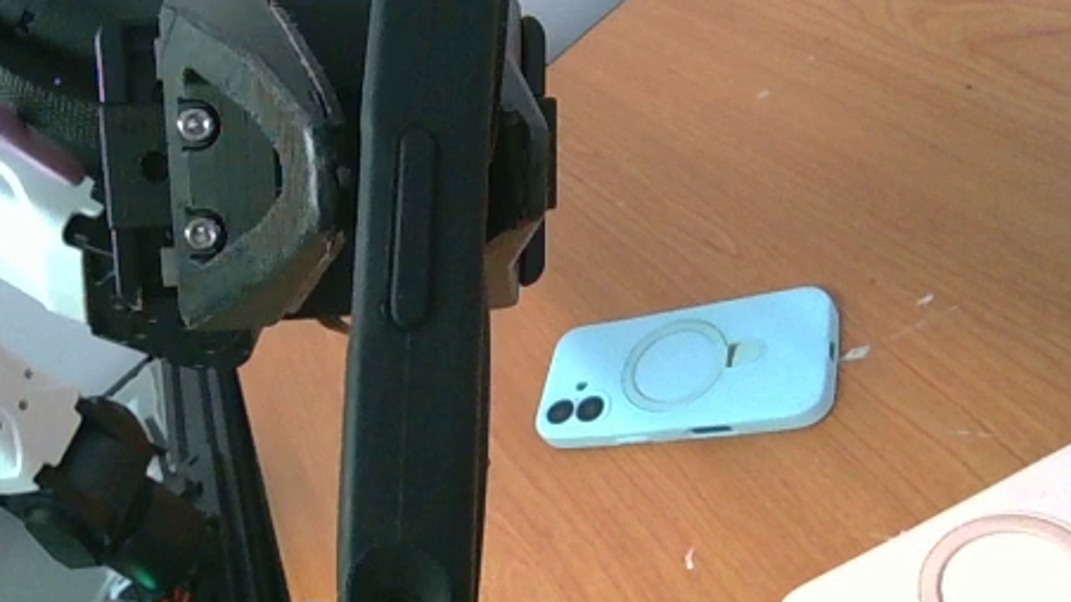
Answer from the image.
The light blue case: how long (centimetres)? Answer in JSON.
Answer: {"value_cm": 15}
